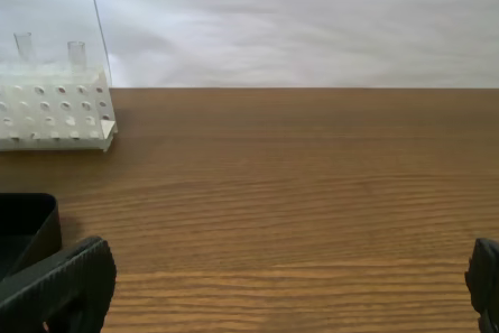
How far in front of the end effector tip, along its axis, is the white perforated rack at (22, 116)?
27.7 centimeters.
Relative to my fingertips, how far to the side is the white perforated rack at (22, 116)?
Left: 32.5 centimeters.
